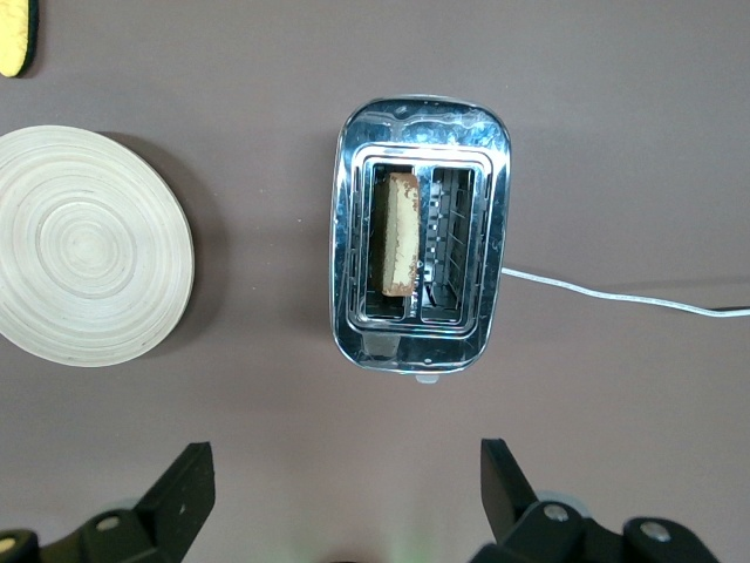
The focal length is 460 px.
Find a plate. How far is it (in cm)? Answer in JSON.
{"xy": [97, 266], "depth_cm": 58.9}
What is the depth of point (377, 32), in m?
0.529
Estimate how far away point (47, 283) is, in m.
0.591
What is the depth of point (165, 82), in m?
0.549
